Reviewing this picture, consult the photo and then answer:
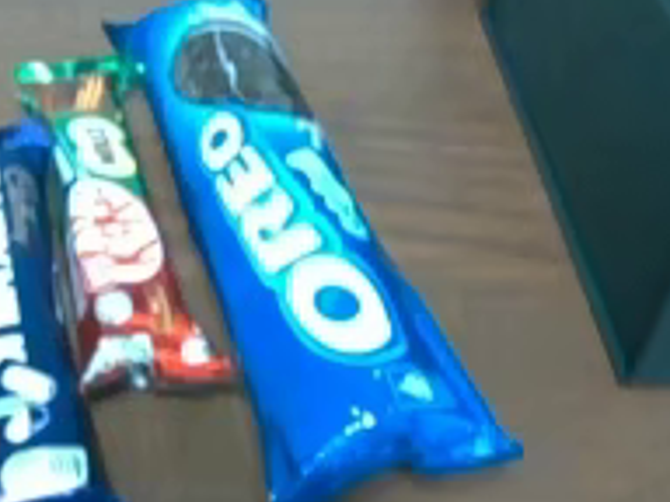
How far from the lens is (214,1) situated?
1.138ft

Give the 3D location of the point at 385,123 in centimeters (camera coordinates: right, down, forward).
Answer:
(1.5, -4.2, 38.5)

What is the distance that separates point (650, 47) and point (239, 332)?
126 mm

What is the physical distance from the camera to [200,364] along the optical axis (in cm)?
28.5

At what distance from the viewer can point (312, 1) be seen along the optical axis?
0.436 metres

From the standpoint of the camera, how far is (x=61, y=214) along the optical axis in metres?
0.309

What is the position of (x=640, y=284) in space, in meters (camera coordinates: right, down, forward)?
(0.076, 0.009, 0.307)

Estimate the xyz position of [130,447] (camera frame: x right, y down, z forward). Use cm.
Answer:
(-5.1, 4.9, 27.7)

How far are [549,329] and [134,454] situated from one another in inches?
4.76

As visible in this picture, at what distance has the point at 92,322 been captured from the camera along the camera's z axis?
282 millimetres

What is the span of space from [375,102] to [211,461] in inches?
6.30

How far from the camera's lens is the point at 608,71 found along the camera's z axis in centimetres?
32.6

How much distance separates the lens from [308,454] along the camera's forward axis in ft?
0.829

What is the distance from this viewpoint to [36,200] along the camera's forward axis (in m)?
0.309

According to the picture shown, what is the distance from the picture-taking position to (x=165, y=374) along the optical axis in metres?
0.281

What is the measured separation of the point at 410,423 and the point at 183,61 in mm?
135
